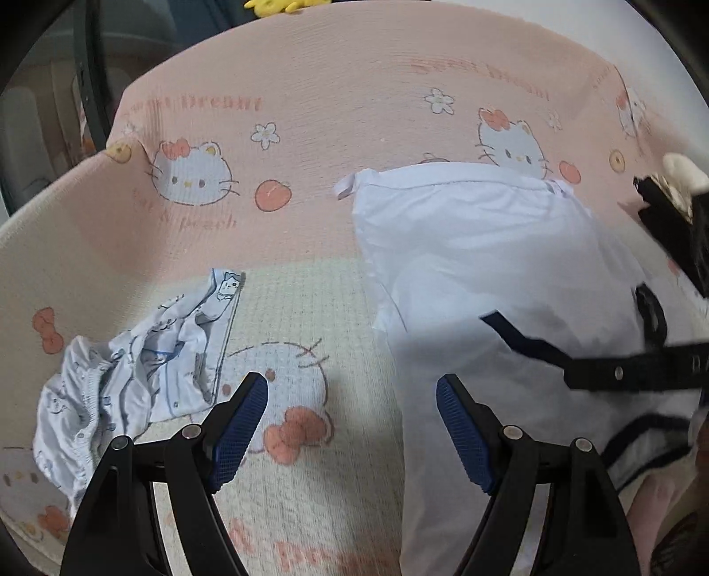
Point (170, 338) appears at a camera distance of 0.212 m.
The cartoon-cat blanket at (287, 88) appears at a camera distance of 0.367 m.
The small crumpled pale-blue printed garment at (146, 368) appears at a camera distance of 0.189 m.
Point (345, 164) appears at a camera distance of 0.405 m.
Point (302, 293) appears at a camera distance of 0.258 m.
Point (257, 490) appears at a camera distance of 0.128 m.
